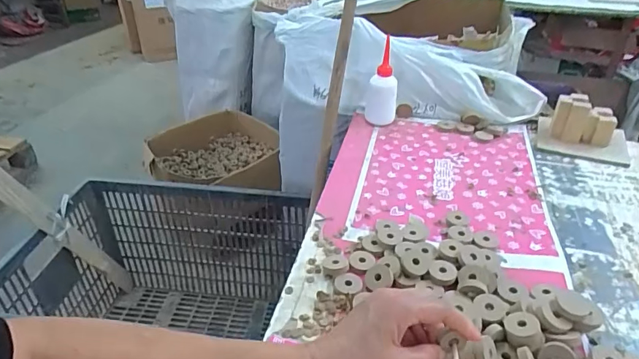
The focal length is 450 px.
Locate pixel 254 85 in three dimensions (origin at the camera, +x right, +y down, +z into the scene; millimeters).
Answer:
(-267, -388, 1856)

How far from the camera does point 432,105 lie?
0.931 metres

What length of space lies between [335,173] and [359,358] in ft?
1.438

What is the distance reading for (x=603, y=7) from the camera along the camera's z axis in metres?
1.489

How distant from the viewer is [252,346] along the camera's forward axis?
14.15 inches

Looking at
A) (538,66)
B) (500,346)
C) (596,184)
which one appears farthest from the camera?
(538,66)

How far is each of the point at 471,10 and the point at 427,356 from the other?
1.071 m

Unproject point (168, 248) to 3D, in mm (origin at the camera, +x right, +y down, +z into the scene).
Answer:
(-435, 199, 1297)

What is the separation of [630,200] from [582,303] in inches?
12.89

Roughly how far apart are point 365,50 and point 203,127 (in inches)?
36.41

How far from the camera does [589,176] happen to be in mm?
770

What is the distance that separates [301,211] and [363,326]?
2.585 ft

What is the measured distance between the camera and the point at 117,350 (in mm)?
329

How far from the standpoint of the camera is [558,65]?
1985 millimetres

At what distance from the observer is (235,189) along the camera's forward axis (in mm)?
1158

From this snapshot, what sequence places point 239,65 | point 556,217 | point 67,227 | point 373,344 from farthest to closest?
point 239,65 → point 67,227 → point 556,217 → point 373,344

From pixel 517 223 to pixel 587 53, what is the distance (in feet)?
5.413

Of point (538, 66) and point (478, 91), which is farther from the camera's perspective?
point (538, 66)

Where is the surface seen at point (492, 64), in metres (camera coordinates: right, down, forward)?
(0.397, -0.266, 1.035)

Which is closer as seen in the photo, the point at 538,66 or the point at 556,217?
the point at 556,217

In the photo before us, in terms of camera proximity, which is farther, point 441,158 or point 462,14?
point 462,14

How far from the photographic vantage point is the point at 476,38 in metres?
1.050

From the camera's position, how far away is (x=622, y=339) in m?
0.518
